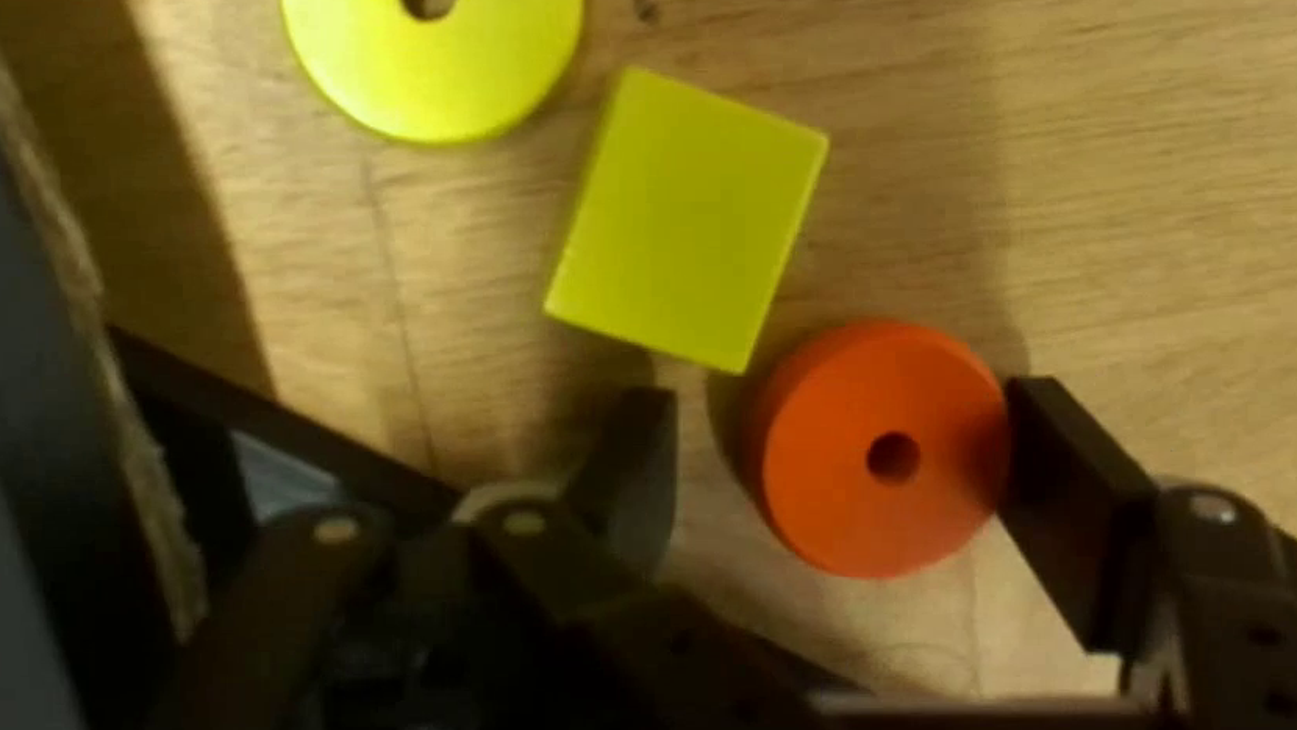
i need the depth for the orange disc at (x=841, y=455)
approx. 15.4 centimeters

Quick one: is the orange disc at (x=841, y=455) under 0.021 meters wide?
no

